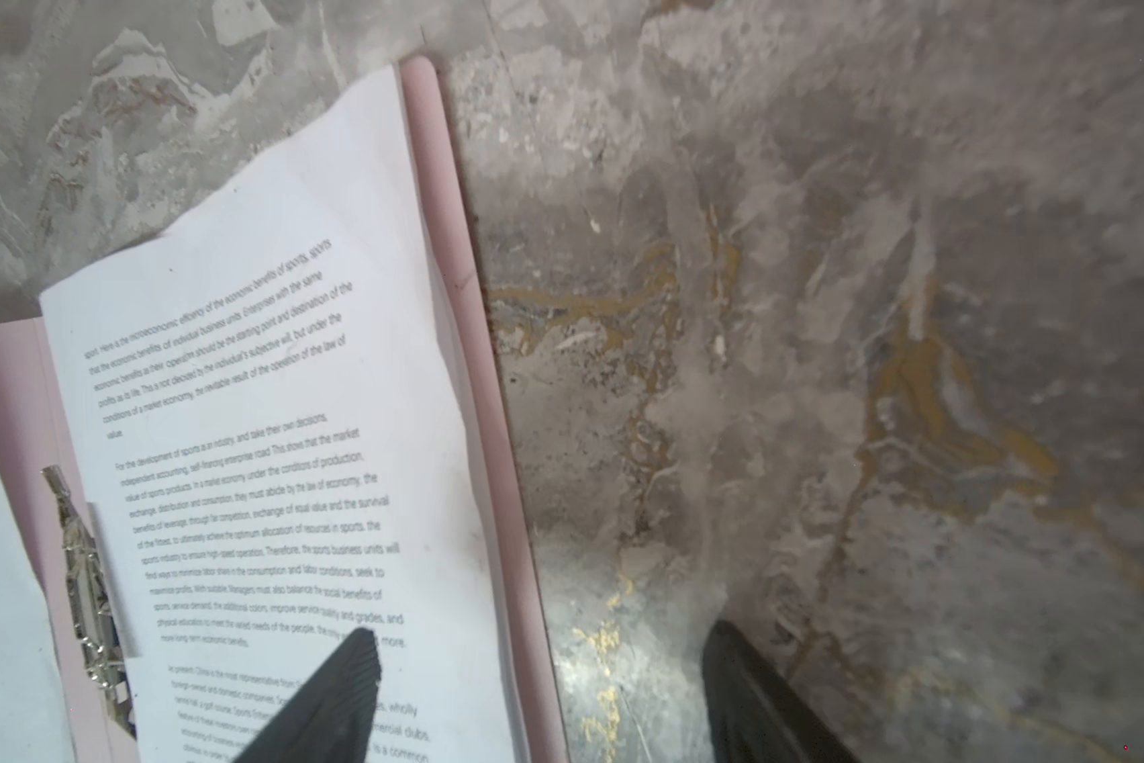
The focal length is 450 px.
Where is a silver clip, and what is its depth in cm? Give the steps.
Location: (88, 592)
Endpoints: (59, 468), (115, 721)
Size in pixels = sqrt((115 - 59)^2 + (721 - 468)^2) = 259 px
True size ≈ 11.5 cm
Distance from the camera = focal length * true size / size in pixels = 450 * 11.5 / 259 = 20.0 cm
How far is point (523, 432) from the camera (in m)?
0.114
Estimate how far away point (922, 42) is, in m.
0.076
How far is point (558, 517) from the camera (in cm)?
11.1
